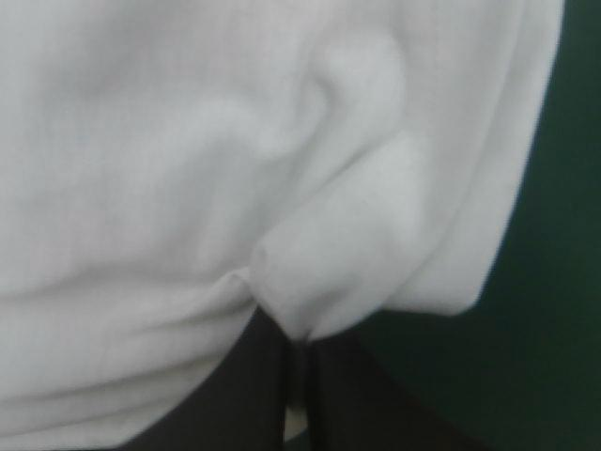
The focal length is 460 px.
Is the surface at (x=572, y=281) nearer to the camera than the surface at (x=264, y=381), or the other way round?
the surface at (x=264, y=381)
How far does the surface at (x=338, y=389) lie from the point of view of this shot?
74 millimetres
What distance is the surface at (x=327, y=430) from the camera at?
64 millimetres
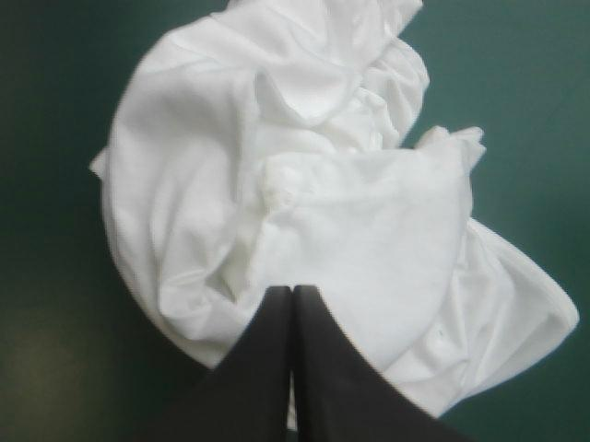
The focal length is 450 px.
How far does the teal-green desk located at (x=55, y=138) lie from the point of view of this shot?
252 millimetres
What distance is the surface at (x=42, y=110) from the camera at?
253 millimetres
